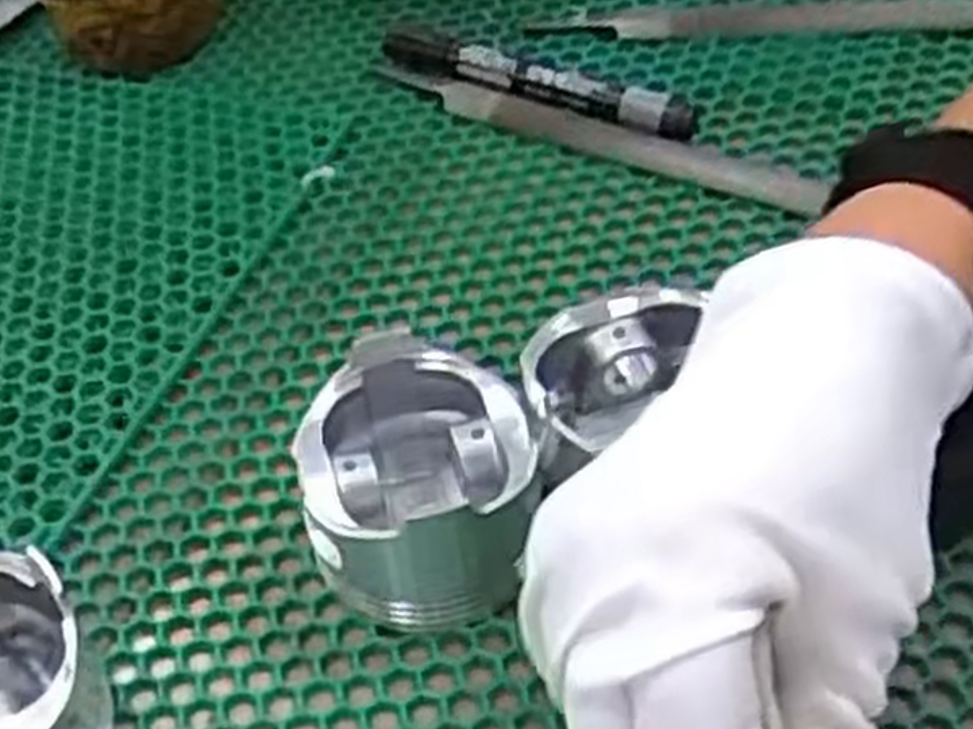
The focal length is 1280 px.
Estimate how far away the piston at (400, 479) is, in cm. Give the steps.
Edge pixels: (402, 327), (402, 633)
Actual span ≈ 9.3 cm
Span in pixels = 633 − 327 = 306 px
Depth = focal length × actual span / span in pixels = 1280 × 9.3 / 306 = 38.9 cm
